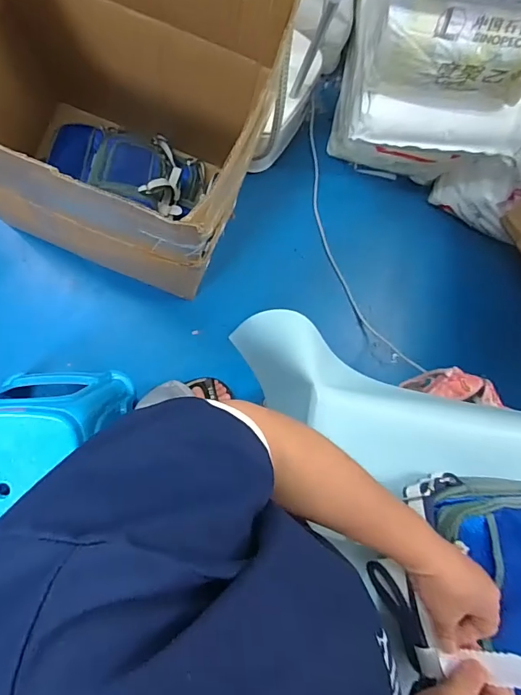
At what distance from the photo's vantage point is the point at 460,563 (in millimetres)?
414

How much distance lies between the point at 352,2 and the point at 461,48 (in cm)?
49.5

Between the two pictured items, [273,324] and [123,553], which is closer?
[123,553]

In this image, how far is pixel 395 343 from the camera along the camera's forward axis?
1.41 metres

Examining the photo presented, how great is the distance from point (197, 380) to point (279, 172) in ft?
2.11

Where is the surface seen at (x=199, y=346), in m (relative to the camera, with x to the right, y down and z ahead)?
(-0.181, -0.010, 1.229)

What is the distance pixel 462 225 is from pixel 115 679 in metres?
1.40

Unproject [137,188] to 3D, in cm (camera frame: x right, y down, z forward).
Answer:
(-29.4, -38.1, 97.3)

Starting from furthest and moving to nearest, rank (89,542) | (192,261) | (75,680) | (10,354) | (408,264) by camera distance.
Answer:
(408,264) → (10,354) → (192,261) → (89,542) → (75,680)

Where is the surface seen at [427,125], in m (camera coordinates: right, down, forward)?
(0.357, -0.495, 0.982)

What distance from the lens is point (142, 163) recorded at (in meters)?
1.00

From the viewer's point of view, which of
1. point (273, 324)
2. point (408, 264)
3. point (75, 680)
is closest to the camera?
point (75, 680)

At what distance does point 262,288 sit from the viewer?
1305mm

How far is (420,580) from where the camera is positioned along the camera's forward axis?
0.42 meters

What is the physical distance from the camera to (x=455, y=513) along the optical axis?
0.51m

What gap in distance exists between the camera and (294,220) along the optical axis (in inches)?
50.51

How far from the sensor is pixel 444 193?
1.27m

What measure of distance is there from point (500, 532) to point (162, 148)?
102.4 centimetres

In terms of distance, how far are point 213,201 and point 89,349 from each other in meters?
0.79

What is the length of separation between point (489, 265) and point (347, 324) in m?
0.42

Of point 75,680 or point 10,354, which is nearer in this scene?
point 75,680

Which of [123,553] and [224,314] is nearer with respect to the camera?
[123,553]

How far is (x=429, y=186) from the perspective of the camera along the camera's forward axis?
128.5 centimetres
